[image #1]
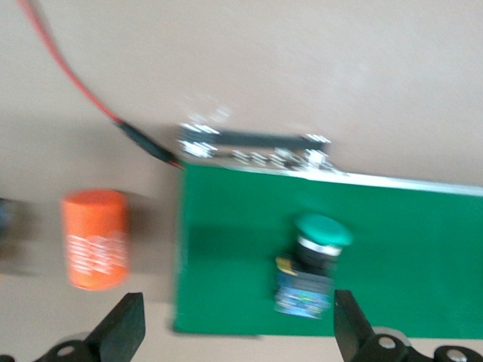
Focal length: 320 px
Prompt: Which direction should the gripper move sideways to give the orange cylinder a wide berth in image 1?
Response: right

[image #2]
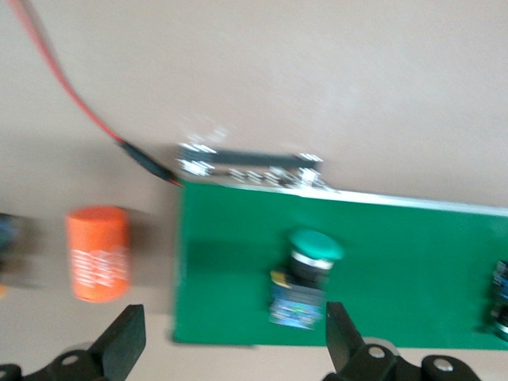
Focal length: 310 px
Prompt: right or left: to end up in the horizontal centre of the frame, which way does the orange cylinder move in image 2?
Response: right

